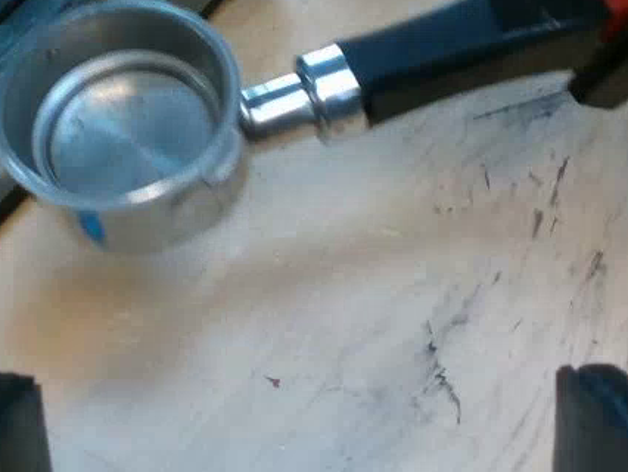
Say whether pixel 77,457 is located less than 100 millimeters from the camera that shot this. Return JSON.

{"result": false}

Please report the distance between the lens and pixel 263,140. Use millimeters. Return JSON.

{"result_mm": 241}

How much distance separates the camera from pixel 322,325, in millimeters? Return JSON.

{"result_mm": 334}

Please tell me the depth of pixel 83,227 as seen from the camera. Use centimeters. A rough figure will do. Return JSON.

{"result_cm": 23}

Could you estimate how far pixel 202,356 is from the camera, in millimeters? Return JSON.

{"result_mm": 325}

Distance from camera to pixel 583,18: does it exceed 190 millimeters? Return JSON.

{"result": true}

